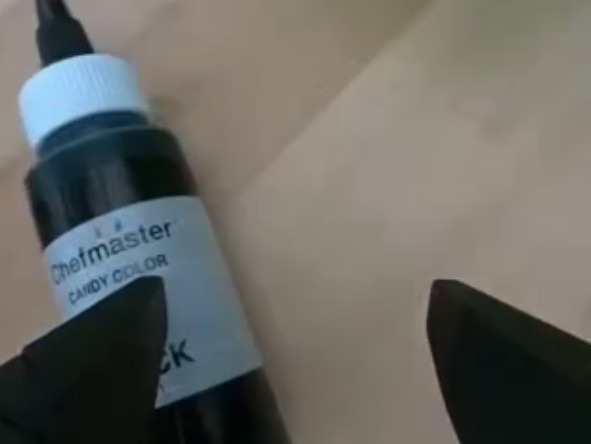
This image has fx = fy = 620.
Query: What's the distance to the surface at <308, 349> from the camera position?
Result: 13.8 cm or so.
Query: Roughly how far is the surface at <423, 310> from the surface at <530, 439> in the actual scene?
Result: Around 6.0 cm, point to point.
Query: Q: distance between the surface at <199, 209> and the surface at <308, 349>?
Result: 4.0 cm
Query: How far into the scene is the surface at <530, 439>, counting from the camera?
Result: Its depth is about 7.9 cm.
